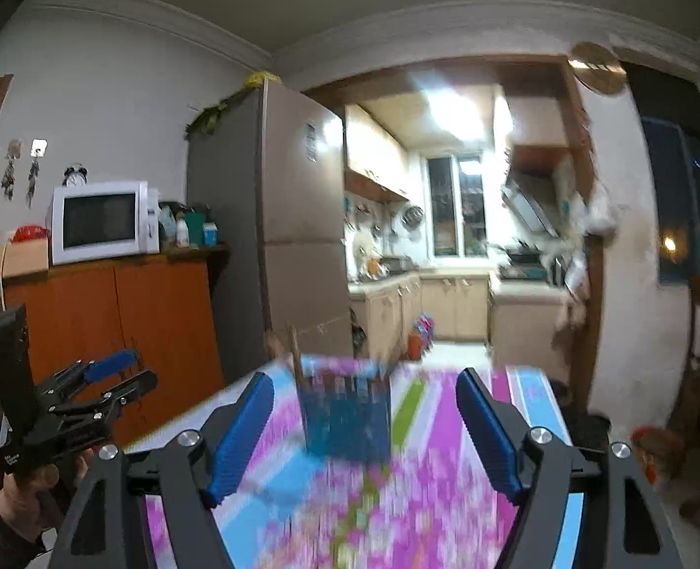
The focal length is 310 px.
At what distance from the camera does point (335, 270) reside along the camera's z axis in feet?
4.735

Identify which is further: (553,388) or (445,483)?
(553,388)

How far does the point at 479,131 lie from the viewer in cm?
274.2

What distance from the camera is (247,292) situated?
113.6cm

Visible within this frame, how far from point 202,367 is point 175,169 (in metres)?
0.981

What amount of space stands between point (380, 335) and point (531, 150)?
1629 mm

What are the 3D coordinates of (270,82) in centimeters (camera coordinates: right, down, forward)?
(-33.2, -82.5, 101.3)

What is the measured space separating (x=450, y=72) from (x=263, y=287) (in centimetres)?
150.9

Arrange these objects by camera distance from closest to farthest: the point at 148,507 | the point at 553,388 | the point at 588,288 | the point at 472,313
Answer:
the point at 148,507 → the point at 588,288 → the point at 553,388 → the point at 472,313

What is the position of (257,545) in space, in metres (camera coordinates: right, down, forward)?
(-0.118, 0.312, 0.252)

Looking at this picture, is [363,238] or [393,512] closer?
[393,512]

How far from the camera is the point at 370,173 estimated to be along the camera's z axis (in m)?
2.419

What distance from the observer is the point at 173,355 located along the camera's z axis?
3.124 ft

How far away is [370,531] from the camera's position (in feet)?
0.917

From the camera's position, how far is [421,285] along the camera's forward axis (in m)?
3.230

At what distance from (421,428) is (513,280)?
1.878 metres

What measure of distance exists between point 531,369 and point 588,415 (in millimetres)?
489

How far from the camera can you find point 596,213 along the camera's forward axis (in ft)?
3.345

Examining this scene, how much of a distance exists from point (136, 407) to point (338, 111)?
217.7 centimetres

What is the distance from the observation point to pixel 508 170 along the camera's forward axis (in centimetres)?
197.9

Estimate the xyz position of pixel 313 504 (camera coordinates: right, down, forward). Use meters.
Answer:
(-0.054, 0.298, 0.334)

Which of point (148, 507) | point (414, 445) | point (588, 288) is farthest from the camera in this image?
point (588, 288)

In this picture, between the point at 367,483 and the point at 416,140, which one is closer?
the point at 367,483
